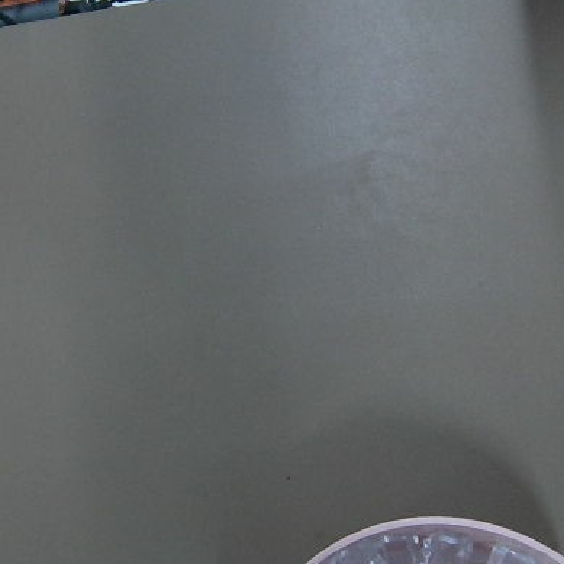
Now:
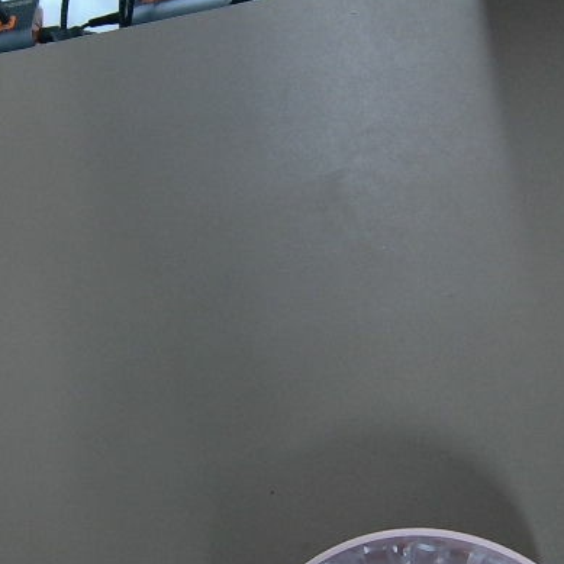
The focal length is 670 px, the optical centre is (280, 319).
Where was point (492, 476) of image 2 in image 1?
[515, 470]
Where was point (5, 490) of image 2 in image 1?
[15, 466]
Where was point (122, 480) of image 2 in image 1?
[135, 460]
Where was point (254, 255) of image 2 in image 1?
[278, 236]
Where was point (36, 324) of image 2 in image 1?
[54, 297]
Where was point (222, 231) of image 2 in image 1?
[247, 210]
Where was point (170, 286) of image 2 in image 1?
[191, 264]
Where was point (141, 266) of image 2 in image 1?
[162, 242]
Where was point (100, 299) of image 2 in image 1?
[120, 275]
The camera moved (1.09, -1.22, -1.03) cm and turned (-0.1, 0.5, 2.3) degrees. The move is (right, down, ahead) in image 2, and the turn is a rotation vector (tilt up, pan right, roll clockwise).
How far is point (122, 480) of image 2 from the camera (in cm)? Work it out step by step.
In image 1: (135, 460)
Lens distortion: small
Corrected for the turn = (135, 460) rotated by (0.1, -0.5, -2.3) degrees = (135, 465)
Shift in y = 465 - 480 = -15 px
Pixels from centre = 465 - 319 = 146 px
Depth = (focal length * move down - pixels from centre * move ahead) / shift = (670 * (-1.22) - 146 * (-1.03)) / (-15) = (-817.4 - (-150.38)) / (-15) = -667.02 / (-15) = 44.5 cm
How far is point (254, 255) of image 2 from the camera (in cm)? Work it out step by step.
In image 1: (278, 236)
Lens distortion: small
Corrected for the turn = (278, 236) rotated by (0.1, -0.5, -2.3) degrees = (269, 235)
Shift in y = 235 - 255 = -20 px
Pixels from centre = 235 - 319 = -84 px
Depth = (focal length * move down - pixels from centre * move ahead) / shift = (670 * (-1.22) - (-84) * (-1.03)) / (-20) = (-817.4 - 86.52) / (-20) = -903.92 / (-20) = 45.2 cm
